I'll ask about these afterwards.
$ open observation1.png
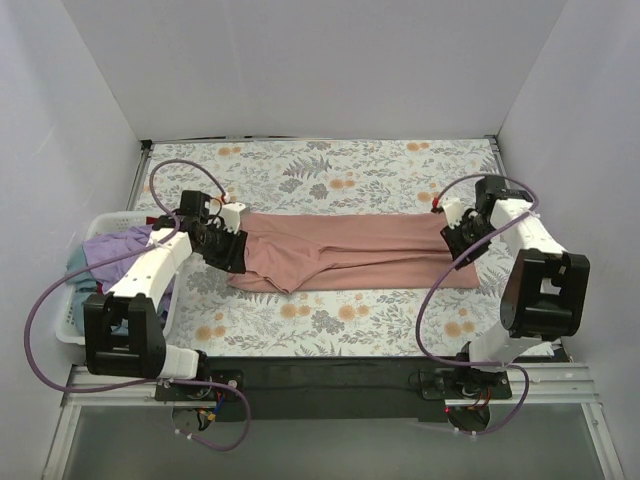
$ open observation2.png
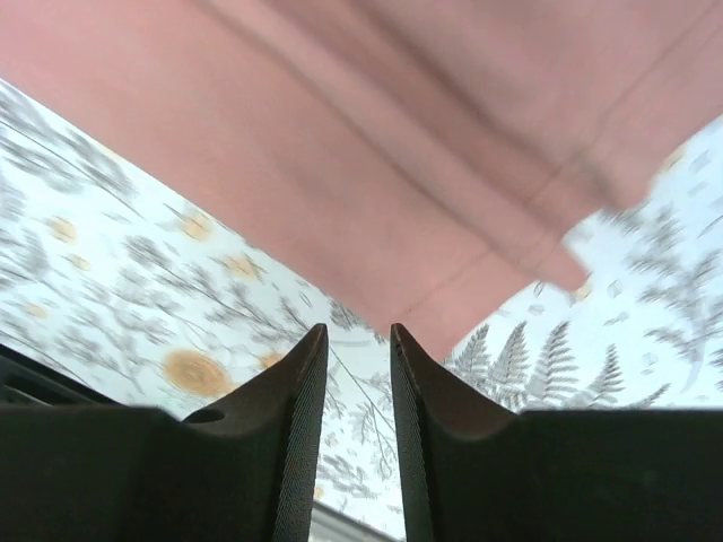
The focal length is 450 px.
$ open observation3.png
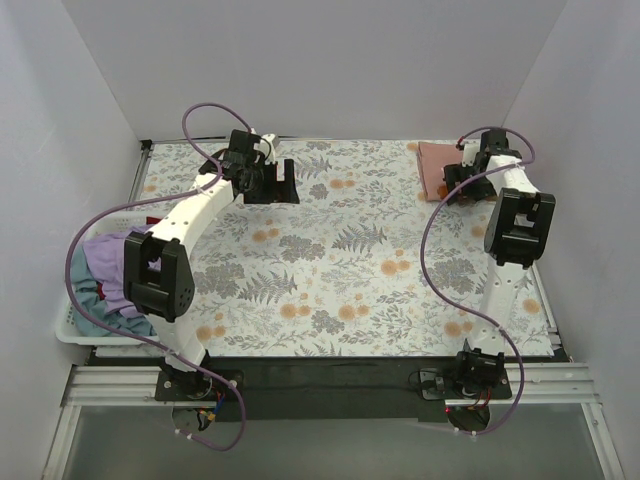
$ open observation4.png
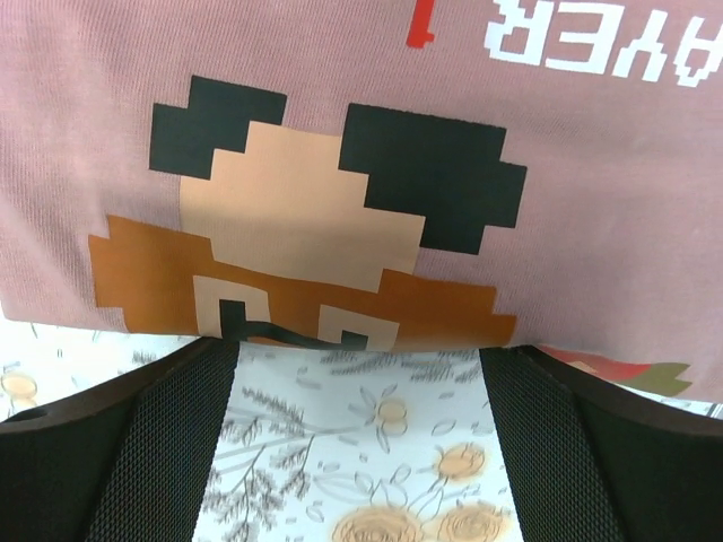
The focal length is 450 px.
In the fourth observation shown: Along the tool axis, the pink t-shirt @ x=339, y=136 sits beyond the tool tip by 18 mm.
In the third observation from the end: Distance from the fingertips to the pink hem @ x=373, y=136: 77 mm.
